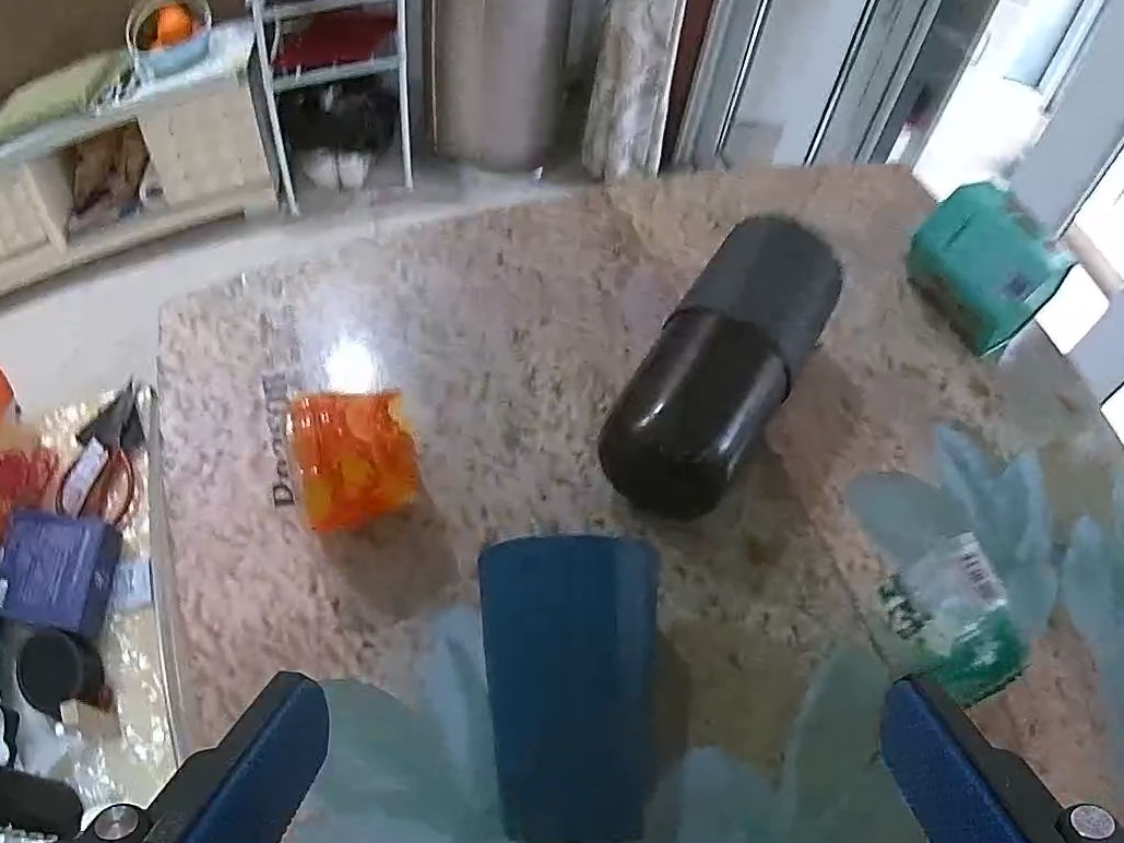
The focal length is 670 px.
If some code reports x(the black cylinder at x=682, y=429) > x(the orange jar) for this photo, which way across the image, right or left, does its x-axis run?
right
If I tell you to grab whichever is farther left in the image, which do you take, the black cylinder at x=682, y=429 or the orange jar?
the orange jar
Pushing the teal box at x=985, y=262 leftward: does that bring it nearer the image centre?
yes
